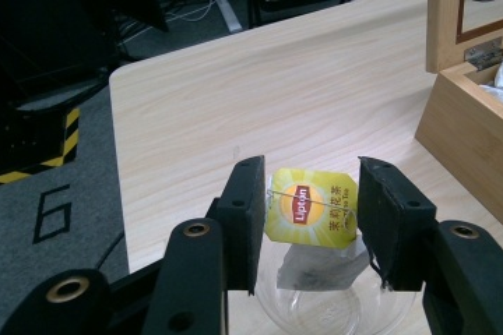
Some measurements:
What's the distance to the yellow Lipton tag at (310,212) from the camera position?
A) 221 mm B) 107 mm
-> B) 107 mm
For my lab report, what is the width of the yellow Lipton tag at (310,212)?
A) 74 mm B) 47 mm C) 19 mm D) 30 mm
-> D) 30 mm
